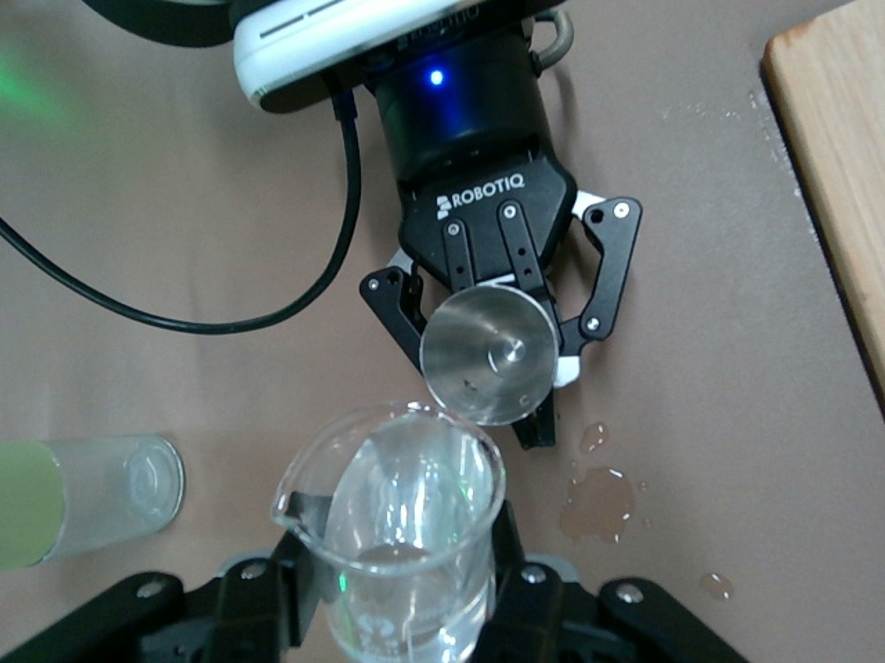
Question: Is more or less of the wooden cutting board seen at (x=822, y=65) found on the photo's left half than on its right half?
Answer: less

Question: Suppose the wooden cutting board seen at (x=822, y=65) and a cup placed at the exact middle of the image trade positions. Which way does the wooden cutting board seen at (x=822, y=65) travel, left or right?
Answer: left

